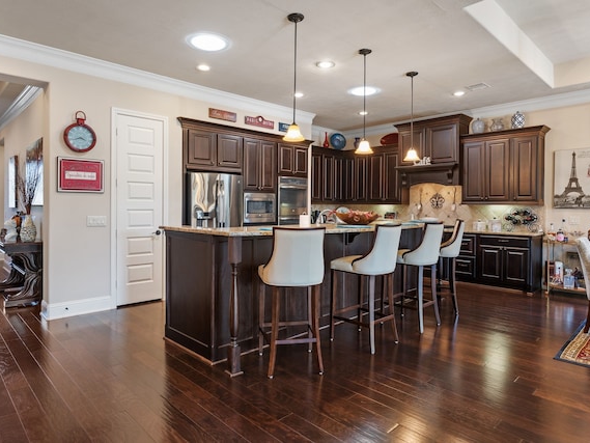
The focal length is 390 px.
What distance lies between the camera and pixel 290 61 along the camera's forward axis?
14.4 ft

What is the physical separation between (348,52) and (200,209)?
2.74 m

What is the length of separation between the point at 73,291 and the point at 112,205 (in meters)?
1.05

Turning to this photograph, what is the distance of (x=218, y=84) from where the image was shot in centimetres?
524

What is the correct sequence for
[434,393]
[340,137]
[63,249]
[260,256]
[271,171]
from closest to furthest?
[434,393], [260,256], [63,249], [271,171], [340,137]

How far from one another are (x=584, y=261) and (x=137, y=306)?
4855 millimetres

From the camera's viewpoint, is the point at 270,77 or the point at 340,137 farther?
the point at 340,137

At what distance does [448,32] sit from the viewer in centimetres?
367

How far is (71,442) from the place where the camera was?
6.48 ft

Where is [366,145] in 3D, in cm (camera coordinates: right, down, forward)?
(81, -86, 442)

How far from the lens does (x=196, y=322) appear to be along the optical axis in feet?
10.5

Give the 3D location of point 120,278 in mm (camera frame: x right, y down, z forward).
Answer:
(-2122, 694, 4655)

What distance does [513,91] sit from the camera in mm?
5555

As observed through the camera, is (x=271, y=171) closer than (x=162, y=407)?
No

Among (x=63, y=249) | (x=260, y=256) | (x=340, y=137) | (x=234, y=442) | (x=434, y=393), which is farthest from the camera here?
(x=340, y=137)

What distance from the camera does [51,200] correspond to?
412cm

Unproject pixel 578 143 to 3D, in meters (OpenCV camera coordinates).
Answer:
(4.06, -1.12, 5.65)

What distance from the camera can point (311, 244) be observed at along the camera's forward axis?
9.17 ft

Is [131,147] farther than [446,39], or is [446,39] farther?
[131,147]

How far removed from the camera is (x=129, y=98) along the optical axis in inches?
185

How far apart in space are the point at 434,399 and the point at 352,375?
596mm

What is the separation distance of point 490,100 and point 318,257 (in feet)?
15.4

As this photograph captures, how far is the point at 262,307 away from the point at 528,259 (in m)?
4.31
